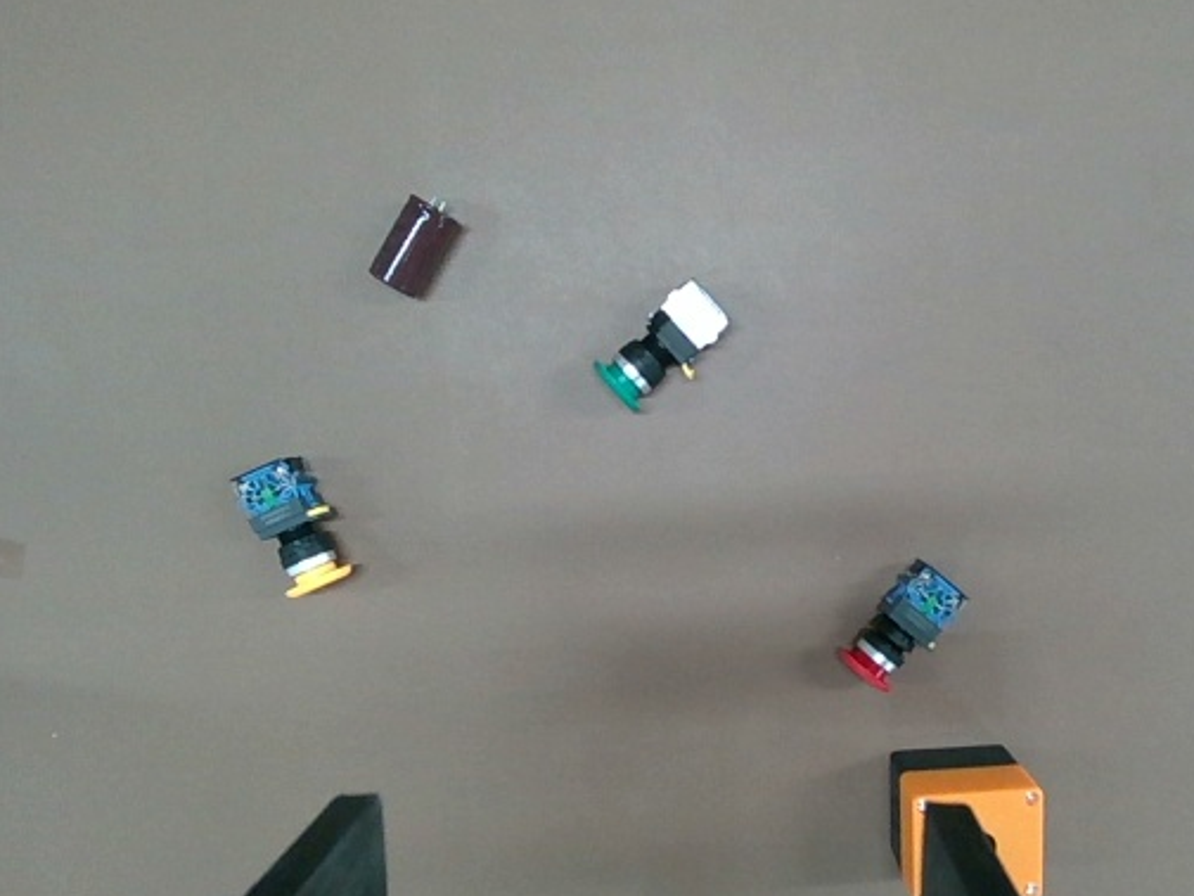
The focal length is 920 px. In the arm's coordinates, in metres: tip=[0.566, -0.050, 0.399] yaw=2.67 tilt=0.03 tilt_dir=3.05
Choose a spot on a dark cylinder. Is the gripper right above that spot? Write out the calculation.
Dark cylinder: pixel (418, 245)
Going straight down, the gripper lands at: (680, 516)
Gap right in the image ≈ -0.144 m
Gap up in the image ≈ 0.160 m
Image right, in the arm's axes = (cos(yaw), sin(yaw)) = (cos(2.67), sin(2.67)) = (-0.891, 0.454)
Image up, in the arm's axes = (-sin(yaw), cos(yaw)) = (-0.454, -0.891)
Move = gap right * image right + gap up * image up = -0.144 * (-0.891, 0.454) + 0.160 * (-0.454, -0.891) = (0.056, -0.208) m
Goal = tip + move = (0.566, -0.050) + (0.056, -0.208) = (0.622, -0.258) m
Distance to move = sqrt(0.056^2 + (-0.208)^2) = 0.215 m
Lined up (within 0.02 m)? 0.215 >= 0.02, so no
